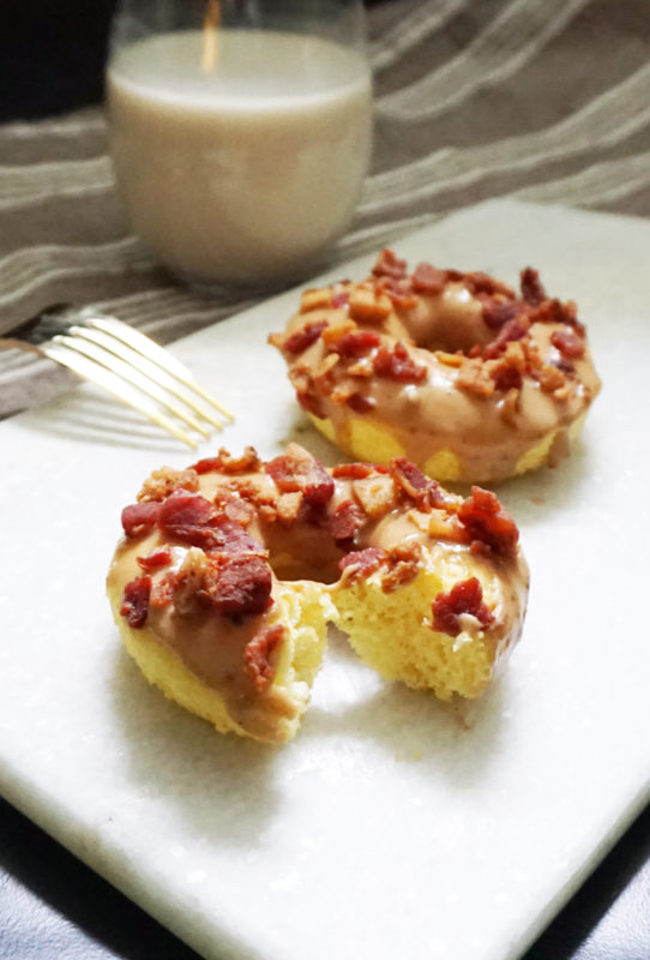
1. Work out how far the fork tine seen at x=130, y=377 is from the camera's viewpoint. I need it in inches. Just the number.
16
2. Compute the norm of the vector from the glazed donut seen at x=308, y=570 to the fork tine seen at x=130, y=377. I need it in inches. Just the number.
3
3. Depth estimate for the point at x=277, y=616, please. I need it in inches. Just the number.
12
4. Along the viewing direction, how far away is the glazed donut seen at x=308, y=570 (inches)? Just the number.
13
5. Kindly provide the distance between the point at x=120, y=287 and the point at x=389, y=611. I need it in inches. Just the number.
8
